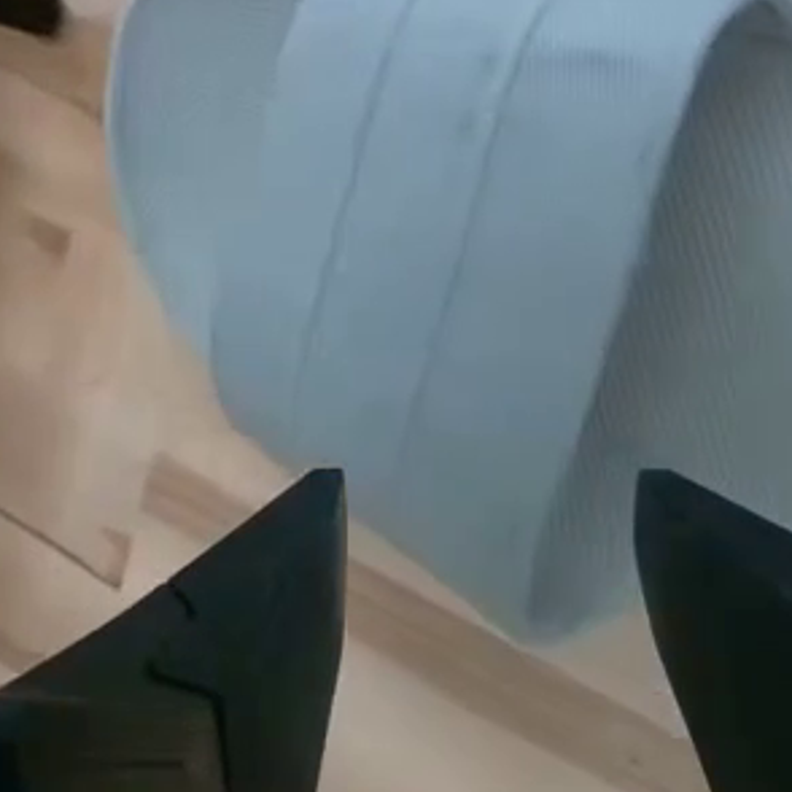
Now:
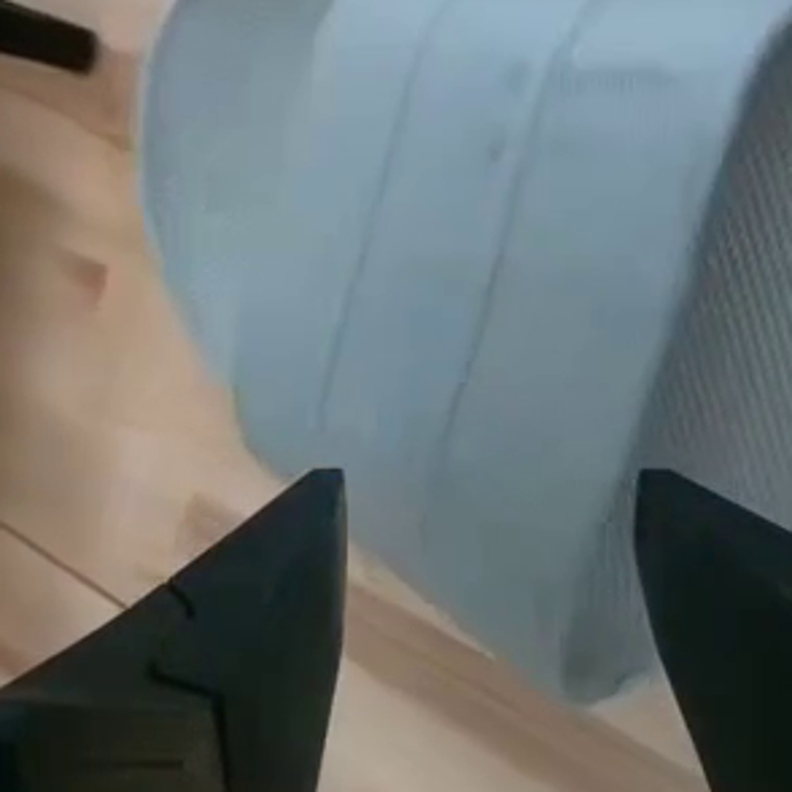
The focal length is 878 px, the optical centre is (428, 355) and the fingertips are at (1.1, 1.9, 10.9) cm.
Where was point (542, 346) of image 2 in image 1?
[511, 309]
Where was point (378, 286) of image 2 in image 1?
[352, 267]
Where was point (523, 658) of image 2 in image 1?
[491, 605]
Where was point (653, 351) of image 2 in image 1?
[609, 322]
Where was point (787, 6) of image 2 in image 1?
[731, 0]
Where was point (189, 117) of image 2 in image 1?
[166, 85]
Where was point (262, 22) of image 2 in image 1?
out of view
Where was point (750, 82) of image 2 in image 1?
[698, 69]
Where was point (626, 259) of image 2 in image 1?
[584, 235]
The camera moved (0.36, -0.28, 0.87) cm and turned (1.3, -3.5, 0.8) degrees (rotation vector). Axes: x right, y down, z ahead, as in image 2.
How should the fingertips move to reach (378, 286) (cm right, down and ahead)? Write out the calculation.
Match in image 1: (352, 267)
Lens distortion: small
Without the rotation = (352, 267) rotated by (-1.3, 3.5, -0.8) degrees = (405, 288)
Parallax in x = 405 - 378 = 27 px
Pixels from centre = 405 - 428 = -23 px
Depth = (focal length * move right - pixels from centre * move ahead) / parallax = (878 * 0.36 - (-23) * 0.87) / 27 = (316.08 - (-20.01)) / 27 = 336.09 / 27 = 12.4 cm
Right of the camera = (x - centre x) * depth / focal length = (378 - 428) * 12.4 / 878 = -0.7 cm
Down from the camera = (y - centre y) * depth / focal length = (286 - 355) * 12.4 / 878 = -1.0 cm
Offset = (right, down, depth) - fingertips = (-0.7, -1.0, 12.4) - (1.1, 1.9, 10.9) = (-1.8, -2.9, 1.5) cm
Would the fingertips close on that exact spot? no
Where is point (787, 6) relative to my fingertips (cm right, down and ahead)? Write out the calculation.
Match in image 1: (731, 0)
Lens distortion: small
Without the rotation = (731, 0) rotated by (-1.3, 3.5, -0.8) degrees = (784, 10)
Parallax in y = 10 - 6 = 4 px, too small to triangulate
Depth ~ 10.3 cm
Right of the camera = (x - centre x) * depth / focal length = (787 - 428) * 10.3 / 878 = 4.2 cm
Down from the camera = (y - centre y) * depth / focal length = (6 - 355) * 10.3 / 878 = -4.1 cm
Offset = (right, down, depth) - fingertips = (4.2, -4.1, 10.3) - (1.1, 1.9, 10.9) = (3.1, -6.0, -0.6) cm
Would the fingertips close on that exact spot? no
